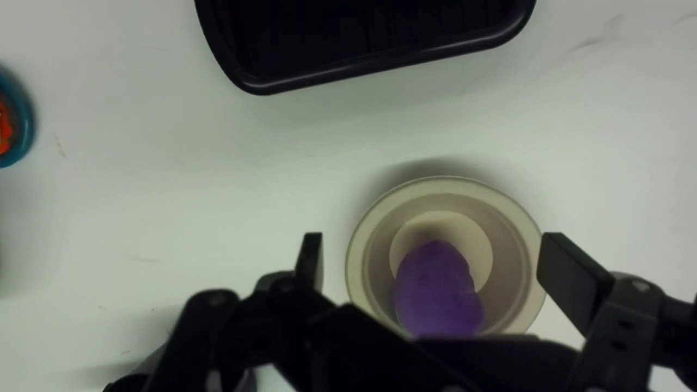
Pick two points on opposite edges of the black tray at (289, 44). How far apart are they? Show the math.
True span ≈ 21.7 cm
Edge pixels: (211, 47), (492, 47)
Span in pixels = 492 - 211 = 281 px
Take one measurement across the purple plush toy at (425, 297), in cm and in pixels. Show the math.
True span ≈ 6.2 cm
Edge pixels: (395, 308), (473, 281)
Span in pixels = √((473 - 395)² + (308 - 281)²) = 83 px
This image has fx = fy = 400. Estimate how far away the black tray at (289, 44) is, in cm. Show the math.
Depth = focal length × true span / span in pixels = 400 × 21.7 / 281 = 30.9 cm
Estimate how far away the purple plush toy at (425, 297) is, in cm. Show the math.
Depth = focal length × true span / span in pixels = 400 × 6.2 / 83 = 29.9 cm
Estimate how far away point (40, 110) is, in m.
0.38
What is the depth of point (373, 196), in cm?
35.3
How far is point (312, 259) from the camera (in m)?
0.13
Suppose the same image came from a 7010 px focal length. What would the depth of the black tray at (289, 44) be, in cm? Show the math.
Depth = focal length × true span / span in pixels = 7010 × 21.7 / 281 = 541.3 cm
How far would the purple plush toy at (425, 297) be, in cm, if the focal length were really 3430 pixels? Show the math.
Depth = focal length × true span / span in pixels = 3430 × 6.2 / 83 = 256.2 cm
